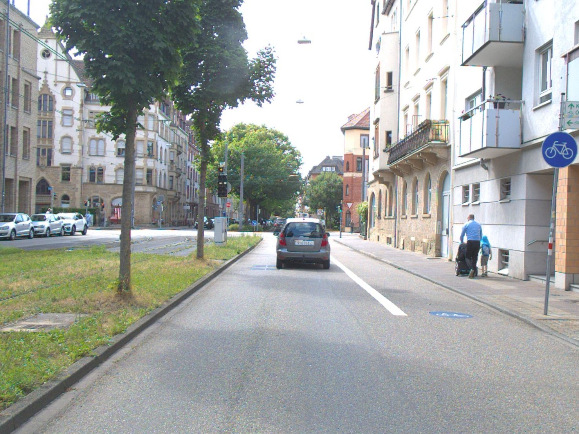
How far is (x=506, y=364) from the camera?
6913mm

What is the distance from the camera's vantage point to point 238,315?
996 centimetres

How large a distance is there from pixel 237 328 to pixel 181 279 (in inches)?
235

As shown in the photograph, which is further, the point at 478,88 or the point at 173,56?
the point at 478,88

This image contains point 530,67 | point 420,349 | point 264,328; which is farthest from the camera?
point 530,67

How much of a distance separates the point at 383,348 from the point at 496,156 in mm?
13786

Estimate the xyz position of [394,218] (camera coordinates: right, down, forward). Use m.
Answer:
(6.53, 0.12, 39.34)

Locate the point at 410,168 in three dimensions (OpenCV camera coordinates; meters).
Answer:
(6.53, -2.52, 33.85)

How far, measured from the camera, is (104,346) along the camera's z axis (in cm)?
696

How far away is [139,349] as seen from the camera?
24.1ft

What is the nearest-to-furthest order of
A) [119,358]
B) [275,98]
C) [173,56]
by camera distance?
[119,358], [173,56], [275,98]

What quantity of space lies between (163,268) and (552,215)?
10.8m

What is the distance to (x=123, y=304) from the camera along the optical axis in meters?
10.0

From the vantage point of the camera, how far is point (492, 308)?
461 inches

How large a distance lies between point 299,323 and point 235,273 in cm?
917

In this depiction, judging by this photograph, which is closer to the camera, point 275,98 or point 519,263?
point 519,263

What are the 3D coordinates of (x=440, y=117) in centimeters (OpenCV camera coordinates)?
(661, -416, 2744)

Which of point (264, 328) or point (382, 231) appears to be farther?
point (382, 231)

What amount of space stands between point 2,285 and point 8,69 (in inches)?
1407

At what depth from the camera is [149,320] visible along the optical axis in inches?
353

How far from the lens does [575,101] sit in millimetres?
10471

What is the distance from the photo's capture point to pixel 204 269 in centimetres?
1744

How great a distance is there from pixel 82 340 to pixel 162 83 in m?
5.71
